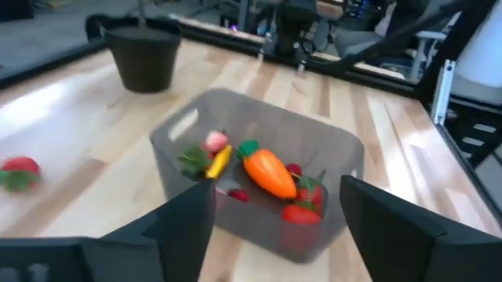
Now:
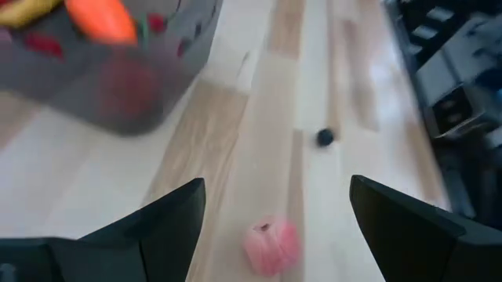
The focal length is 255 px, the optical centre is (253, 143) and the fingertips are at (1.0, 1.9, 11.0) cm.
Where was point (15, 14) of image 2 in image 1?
[214, 172]
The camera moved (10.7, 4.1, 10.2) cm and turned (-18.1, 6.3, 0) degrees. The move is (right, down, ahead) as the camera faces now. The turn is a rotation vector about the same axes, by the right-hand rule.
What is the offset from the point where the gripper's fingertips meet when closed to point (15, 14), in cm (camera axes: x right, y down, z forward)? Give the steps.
In image 1: (214, 172)
Lens distortion: small
Corrected for the turn = (214, 172) rotated by (18.1, -6.3, 0) degrees = (184, 90)
Parallax in x = 184 − 15 = 169 px
Pixels from centre = 184 − 253 = -69 px
Depth = (focal length × move right − pixels from centre × move ahead) ÷ parallax = (255 × 10.7 − (-69) × 10.2) ÷ 169 = (2728.5 − (-703.8)) ÷ 169 = 3432.3 ÷ 169 = 20.3 cm
Right of the camera ≈ -19.1 cm
Down from the camera ≈ -10.4 cm
Offset = (right, down, depth) − fingertips = (-19.1, -10.4, 20.3) − (1.0, 1.9, 11.0) = (-20.1, -12.3, 9.3) cm
Is that point where the fingertips would close? no
